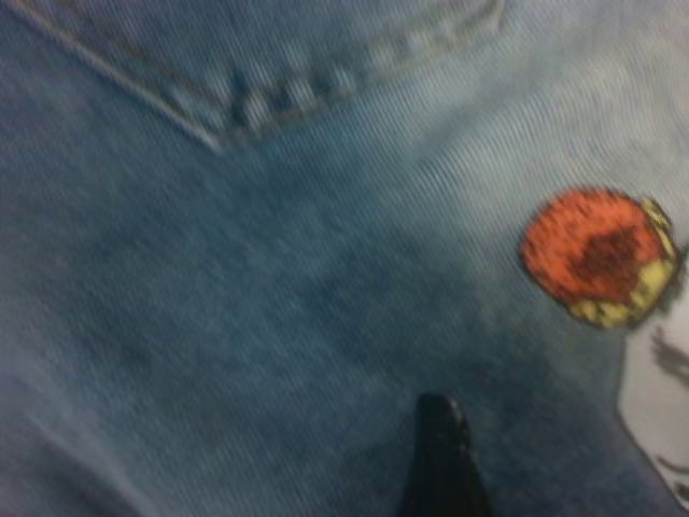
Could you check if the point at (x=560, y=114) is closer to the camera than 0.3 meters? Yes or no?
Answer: yes
